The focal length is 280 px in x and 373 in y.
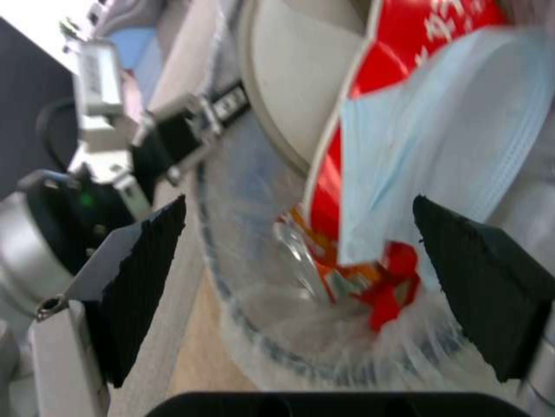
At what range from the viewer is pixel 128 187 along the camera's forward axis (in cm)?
18.9

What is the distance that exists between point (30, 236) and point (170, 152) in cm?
8.9

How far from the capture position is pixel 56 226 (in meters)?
0.168

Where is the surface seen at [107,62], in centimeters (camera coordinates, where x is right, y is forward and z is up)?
(-10.7, 17.4, 6.8)

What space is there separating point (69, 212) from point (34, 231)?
20mm

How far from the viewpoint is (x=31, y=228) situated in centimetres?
16.3

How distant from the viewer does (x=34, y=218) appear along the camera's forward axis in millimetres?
165

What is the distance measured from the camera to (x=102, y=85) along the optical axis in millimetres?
173

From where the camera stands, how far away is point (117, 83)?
178 millimetres

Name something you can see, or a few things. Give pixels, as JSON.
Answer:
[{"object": "pale blue face mask", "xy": [440, 145]}]

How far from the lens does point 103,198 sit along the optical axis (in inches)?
7.29

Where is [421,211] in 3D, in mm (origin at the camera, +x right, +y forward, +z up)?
(61, 117, -1)

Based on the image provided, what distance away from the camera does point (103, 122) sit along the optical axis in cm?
17.8
